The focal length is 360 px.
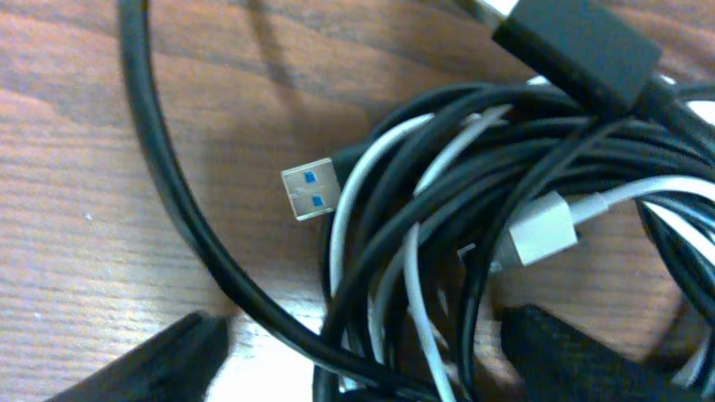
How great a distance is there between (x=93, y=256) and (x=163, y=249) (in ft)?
0.07

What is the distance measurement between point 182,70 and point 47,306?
0.253 ft

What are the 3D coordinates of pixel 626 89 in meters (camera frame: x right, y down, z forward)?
(0.046, -0.019, 0.063)

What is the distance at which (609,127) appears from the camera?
7.0 cm

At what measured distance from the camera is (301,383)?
106 millimetres

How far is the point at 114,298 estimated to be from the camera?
0.332 ft

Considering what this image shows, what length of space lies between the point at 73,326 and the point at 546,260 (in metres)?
0.14

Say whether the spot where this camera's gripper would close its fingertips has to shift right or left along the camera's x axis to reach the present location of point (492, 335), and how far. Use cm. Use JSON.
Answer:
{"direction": "right", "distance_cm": 3.9}

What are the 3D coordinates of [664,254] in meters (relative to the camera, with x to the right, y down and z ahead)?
(0.077, 0.013, 0.091)

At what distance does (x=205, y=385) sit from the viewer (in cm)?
8.8

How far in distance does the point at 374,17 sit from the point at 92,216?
9.1 cm

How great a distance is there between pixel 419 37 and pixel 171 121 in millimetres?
67

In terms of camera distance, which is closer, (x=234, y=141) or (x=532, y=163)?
(x=532, y=163)

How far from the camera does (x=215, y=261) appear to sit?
2.37 inches

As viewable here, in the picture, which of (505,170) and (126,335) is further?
(126,335)

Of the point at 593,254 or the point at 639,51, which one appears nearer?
the point at 639,51

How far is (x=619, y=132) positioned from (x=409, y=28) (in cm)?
5.3

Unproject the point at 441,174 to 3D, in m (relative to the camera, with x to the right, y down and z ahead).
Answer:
(0.016, -0.005, 0.073)

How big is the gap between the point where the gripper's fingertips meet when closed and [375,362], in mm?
21

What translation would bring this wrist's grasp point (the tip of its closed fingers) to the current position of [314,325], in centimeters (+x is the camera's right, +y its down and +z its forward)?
(-1.2, 0.1, 0.8)

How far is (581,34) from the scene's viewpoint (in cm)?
6.2

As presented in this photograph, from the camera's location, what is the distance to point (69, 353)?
0.10 metres

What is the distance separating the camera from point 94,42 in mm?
90

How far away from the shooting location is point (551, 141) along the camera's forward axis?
74 mm
